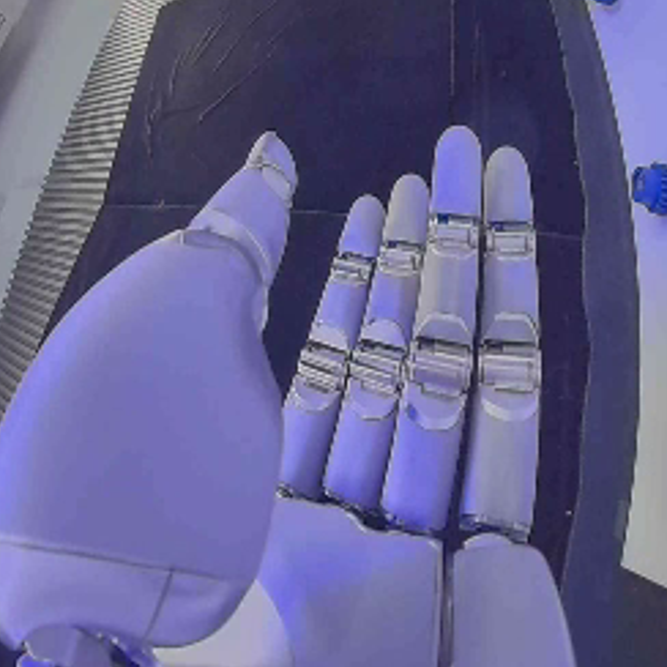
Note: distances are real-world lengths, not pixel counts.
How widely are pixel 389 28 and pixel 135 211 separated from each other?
80.2cm

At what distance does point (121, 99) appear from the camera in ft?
3.708

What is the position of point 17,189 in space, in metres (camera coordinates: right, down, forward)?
(-1.414, -0.504, 1.217)

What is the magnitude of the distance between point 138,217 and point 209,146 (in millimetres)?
270

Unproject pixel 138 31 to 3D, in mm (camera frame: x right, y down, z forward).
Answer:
(-804, -1049, 1225)

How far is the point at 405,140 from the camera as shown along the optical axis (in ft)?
2.347

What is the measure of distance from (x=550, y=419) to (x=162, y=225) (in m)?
0.930

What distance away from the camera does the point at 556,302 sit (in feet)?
1.939

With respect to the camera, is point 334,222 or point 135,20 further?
point 135,20

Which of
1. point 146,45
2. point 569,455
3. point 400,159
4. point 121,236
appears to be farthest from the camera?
point 146,45

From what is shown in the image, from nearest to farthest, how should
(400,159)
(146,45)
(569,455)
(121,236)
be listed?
(569,455) → (400,159) → (121,236) → (146,45)

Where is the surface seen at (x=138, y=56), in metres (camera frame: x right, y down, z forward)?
(-0.750, -0.892, 1.165)

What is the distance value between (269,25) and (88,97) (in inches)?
37.48

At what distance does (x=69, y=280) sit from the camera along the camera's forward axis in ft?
3.240

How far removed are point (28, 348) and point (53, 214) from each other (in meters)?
0.449

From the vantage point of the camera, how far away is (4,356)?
41.21 inches

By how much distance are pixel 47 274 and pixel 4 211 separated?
0.528 m

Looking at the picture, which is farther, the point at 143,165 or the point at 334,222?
the point at 143,165

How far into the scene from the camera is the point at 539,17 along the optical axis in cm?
66.0

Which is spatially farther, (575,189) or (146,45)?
(146,45)

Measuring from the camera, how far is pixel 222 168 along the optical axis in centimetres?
86.1

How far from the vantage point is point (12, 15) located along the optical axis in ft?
3.572

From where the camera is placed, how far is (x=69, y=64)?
132.8 cm
